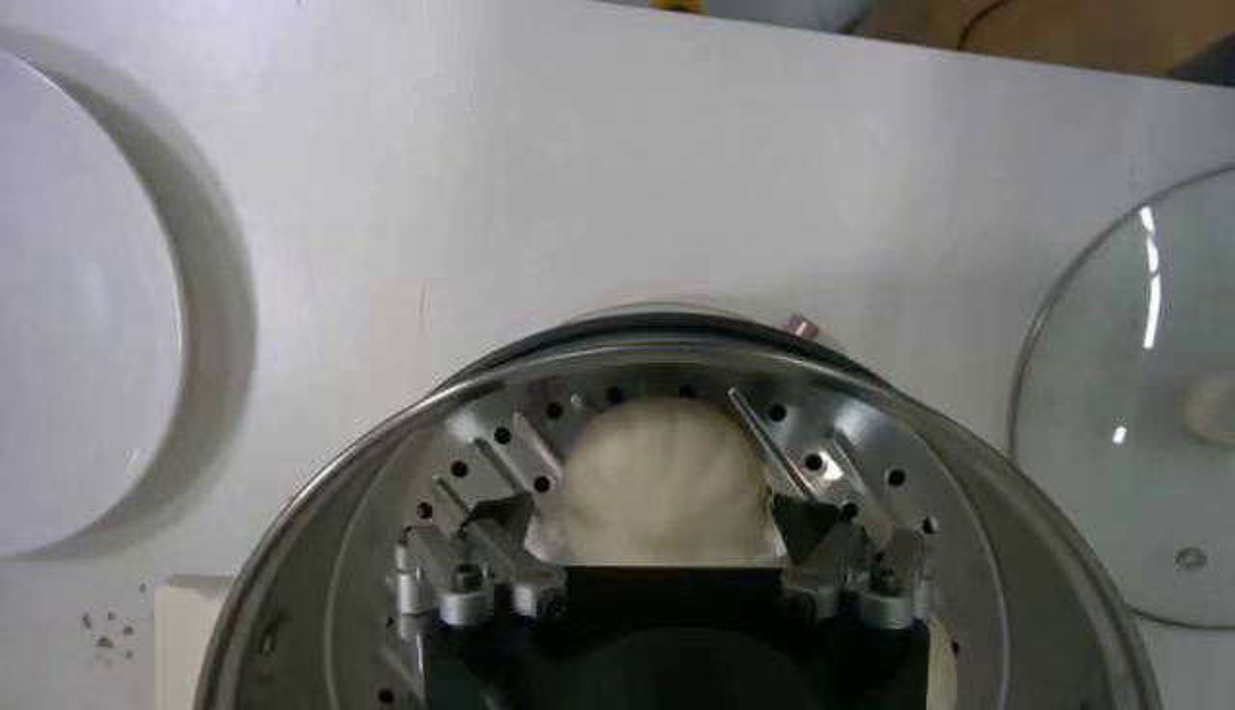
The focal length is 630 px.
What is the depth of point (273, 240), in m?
0.39
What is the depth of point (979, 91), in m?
0.36
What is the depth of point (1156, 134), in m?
0.36
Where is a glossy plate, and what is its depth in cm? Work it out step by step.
Position in the image: (91, 325)
Edge pixels: (91, 118), (91, 521)
Apparent span = 521 - 118 = 403 px
Actual span ≈ 24.5 cm
Distance = focal length × actual span / apparent span = 630 × 24.5 / 403 = 38.3 cm
